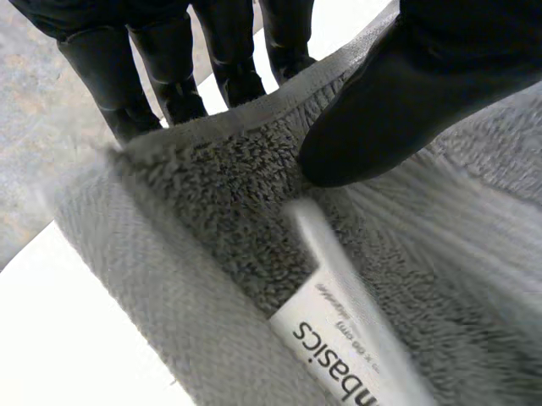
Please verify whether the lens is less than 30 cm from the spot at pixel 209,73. no
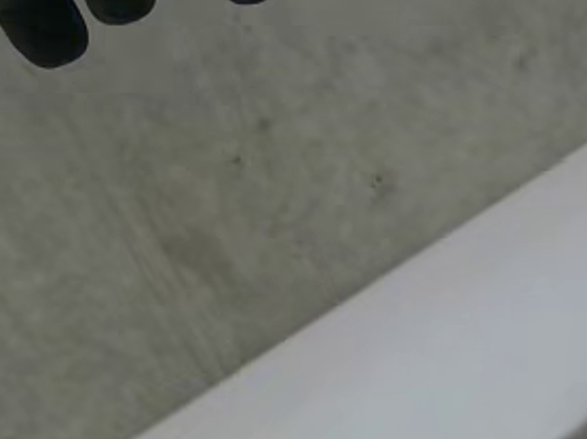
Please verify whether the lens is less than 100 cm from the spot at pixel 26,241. yes
